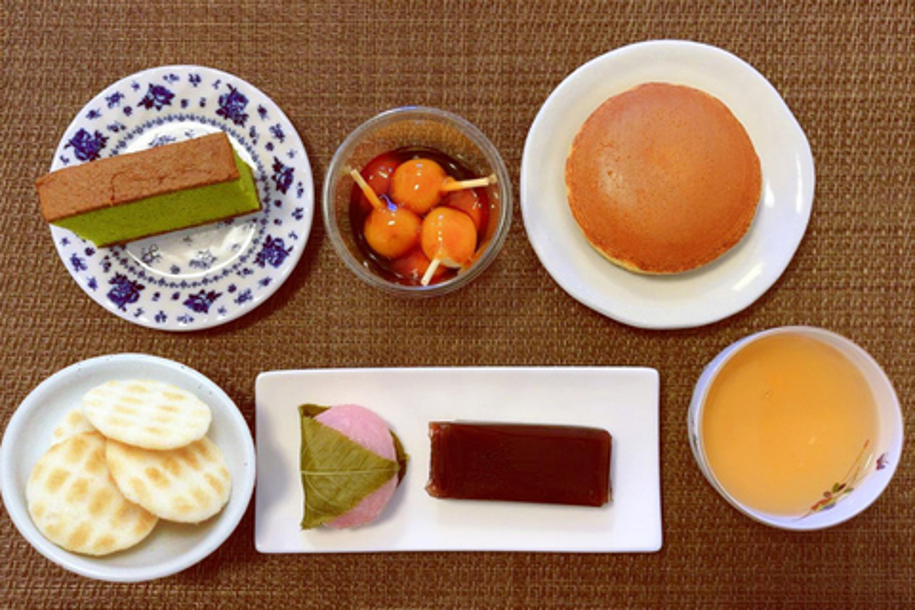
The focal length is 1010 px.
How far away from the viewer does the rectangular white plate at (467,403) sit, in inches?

20.5 inches.

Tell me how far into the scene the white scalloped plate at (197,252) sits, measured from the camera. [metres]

0.524 metres.

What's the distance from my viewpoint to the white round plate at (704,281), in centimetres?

51.4 centimetres.

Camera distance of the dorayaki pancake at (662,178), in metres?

0.487 metres.

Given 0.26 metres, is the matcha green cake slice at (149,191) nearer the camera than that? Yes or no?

No.

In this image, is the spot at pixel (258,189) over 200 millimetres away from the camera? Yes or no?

Yes.

